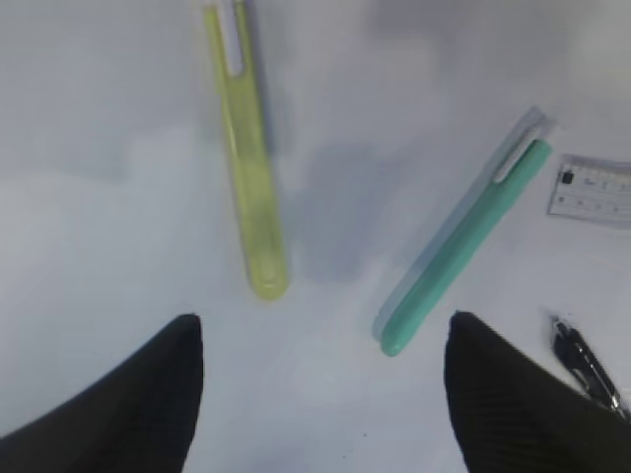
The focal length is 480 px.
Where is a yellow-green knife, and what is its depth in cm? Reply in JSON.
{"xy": [246, 168], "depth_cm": 19.2}
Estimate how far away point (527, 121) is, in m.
0.22
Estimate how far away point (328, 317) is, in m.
0.22
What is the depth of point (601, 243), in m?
0.25
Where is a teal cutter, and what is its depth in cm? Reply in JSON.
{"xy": [464, 246], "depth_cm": 21.8}
